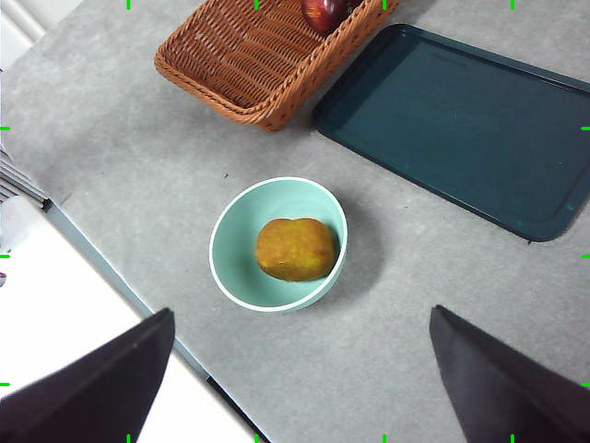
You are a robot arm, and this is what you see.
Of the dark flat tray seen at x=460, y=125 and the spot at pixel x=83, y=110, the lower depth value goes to the dark flat tray seen at x=460, y=125.
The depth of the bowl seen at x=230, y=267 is 14.2 in.
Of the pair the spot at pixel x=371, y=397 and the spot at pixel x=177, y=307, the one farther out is the spot at pixel x=177, y=307.
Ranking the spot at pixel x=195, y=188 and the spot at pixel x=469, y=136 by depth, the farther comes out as the spot at pixel x=195, y=188.
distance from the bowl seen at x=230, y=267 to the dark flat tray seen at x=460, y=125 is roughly 10.0 in
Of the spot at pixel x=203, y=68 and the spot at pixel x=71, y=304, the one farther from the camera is the spot at pixel x=203, y=68.
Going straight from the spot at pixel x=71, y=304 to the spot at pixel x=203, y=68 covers 12.1 in.
